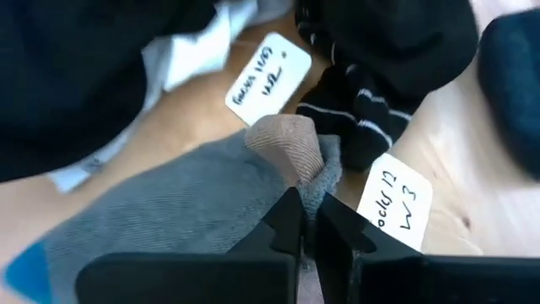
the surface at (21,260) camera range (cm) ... 13.9
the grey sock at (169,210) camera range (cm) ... 13.8
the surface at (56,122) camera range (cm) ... 12.9
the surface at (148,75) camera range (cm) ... 15.7
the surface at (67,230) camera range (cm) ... 13.8
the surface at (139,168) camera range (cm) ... 16.1
